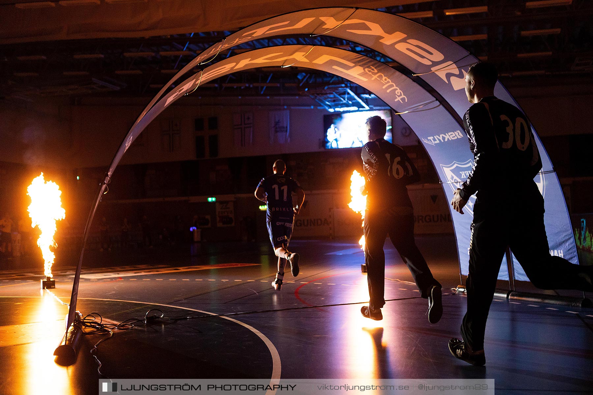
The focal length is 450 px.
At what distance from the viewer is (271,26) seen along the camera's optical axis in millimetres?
5168

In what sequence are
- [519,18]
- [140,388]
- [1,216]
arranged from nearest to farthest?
[140,388]
[519,18]
[1,216]

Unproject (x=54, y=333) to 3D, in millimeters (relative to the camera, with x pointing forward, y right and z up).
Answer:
(4629, -2487, -1397)

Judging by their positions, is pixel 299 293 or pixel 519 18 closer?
pixel 299 293

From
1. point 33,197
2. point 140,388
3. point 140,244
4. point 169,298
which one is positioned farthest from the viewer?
point 140,244

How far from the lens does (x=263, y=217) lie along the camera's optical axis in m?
31.2

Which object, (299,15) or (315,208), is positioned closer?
(299,15)

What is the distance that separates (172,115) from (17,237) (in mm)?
15175

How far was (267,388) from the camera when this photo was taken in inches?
111

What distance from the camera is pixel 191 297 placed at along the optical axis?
6789 mm

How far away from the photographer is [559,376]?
2932mm

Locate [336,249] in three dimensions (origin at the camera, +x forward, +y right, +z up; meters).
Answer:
(17.36, 1.56, -2.01)

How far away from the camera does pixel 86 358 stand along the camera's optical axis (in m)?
3.66

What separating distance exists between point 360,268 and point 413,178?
6048mm

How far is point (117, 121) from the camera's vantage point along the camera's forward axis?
101 ft

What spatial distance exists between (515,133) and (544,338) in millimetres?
1941

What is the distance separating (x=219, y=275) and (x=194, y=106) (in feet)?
77.0

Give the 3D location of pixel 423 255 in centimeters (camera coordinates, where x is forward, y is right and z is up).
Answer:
(1338, 378, -174)

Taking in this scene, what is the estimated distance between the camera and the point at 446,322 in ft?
15.2

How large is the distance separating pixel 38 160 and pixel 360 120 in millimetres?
20081

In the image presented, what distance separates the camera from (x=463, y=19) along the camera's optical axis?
1623cm

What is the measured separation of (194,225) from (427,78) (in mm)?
26257

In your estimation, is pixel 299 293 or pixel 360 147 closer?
pixel 299 293
